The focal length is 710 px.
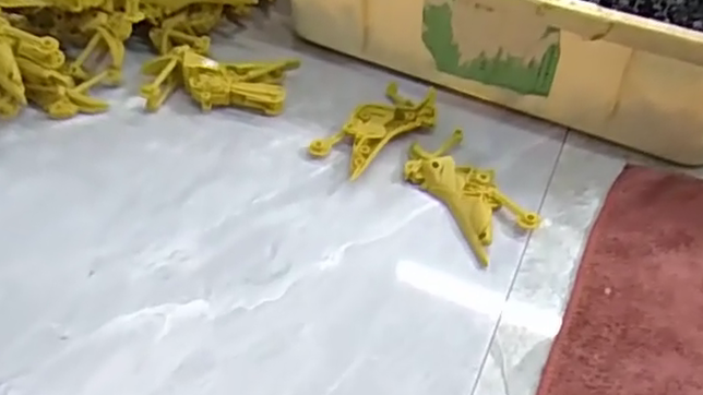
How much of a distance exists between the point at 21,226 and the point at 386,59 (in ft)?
0.893

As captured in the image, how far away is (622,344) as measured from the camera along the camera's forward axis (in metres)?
0.357

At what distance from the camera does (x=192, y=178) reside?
443mm

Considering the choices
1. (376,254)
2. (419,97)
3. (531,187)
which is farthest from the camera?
(419,97)

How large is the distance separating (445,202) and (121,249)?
19.1 centimetres

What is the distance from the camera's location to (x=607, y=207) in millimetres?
432

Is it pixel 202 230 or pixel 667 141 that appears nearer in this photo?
pixel 202 230

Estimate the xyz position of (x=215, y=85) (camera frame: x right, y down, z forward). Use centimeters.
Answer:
(-9.2, -7.6, 48.2)

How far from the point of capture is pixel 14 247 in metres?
0.397

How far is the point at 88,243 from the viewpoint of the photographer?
1.314 feet

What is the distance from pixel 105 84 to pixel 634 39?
34.8 cm

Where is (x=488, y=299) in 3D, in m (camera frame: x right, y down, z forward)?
(0.074, 0.055, 0.383)

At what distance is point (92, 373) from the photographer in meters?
0.342

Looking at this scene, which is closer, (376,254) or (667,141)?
(376,254)

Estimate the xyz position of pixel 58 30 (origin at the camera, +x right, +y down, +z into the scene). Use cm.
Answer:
(-20.8, -11.9, 50.5)

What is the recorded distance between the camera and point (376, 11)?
501 mm

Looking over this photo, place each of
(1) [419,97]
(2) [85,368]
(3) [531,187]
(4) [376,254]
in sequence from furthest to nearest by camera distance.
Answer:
(1) [419,97]
(3) [531,187]
(4) [376,254]
(2) [85,368]

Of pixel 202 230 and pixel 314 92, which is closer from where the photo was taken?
pixel 202 230

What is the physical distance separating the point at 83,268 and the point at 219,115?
0.149 meters

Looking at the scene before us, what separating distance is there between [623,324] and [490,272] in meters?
0.074

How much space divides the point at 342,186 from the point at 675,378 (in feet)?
0.696

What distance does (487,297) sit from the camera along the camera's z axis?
0.384 m

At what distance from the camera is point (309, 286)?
385 millimetres
